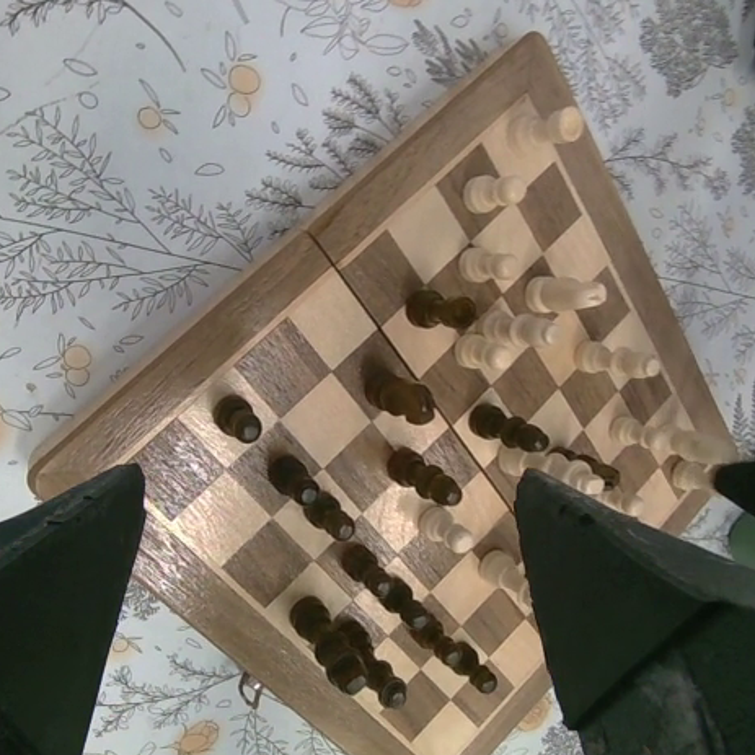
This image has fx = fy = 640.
Q1. How far apart are the fingertips and the chessmen at (431, 309)? Roughly is fine. Don't use digits.
A1. One hundred thirty-five millimetres

Q2. how far to the board at (310, 318) from the fingertips
Roughly is fine. Don't use digits.
A2. One hundred twenty-three millimetres

